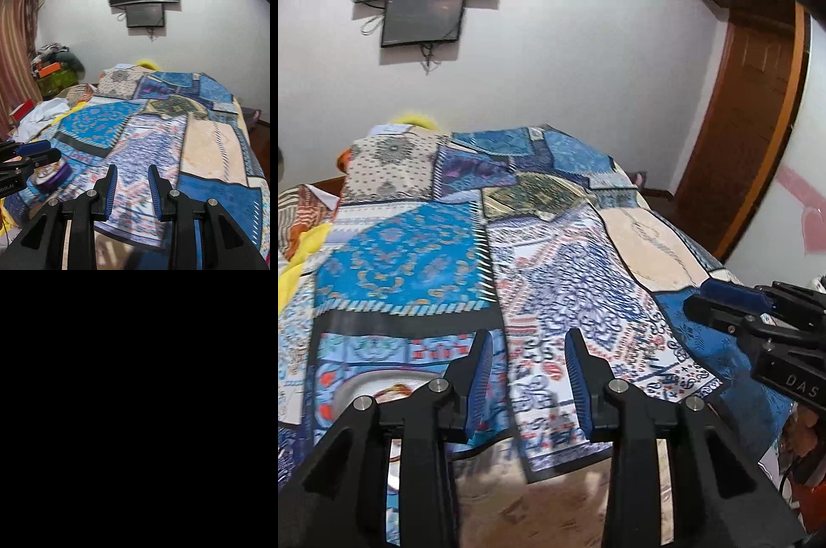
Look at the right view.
Depth estimate for the patchwork bedspread near (x=563, y=270), please. -> Its depth is about 11 inches.
Depth estimate for point (x=448, y=396), please. -> Its depth is about 3 inches.
Depth estimate for point (x=658, y=109), please. -> Its depth is about 60 inches.
Depth estimate for point (x=460, y=405), please. -> Its depth is about 3 inches.
Depth estimate for point (x=599, y=458), please. -> Its depth is about 5 inches.
Depth estimate for point (x=525, y=333), please. -> Its depth is about 9 inches.
So how far away from us is point (x=366, y=287) in this picture? -> Close to 9 inches.
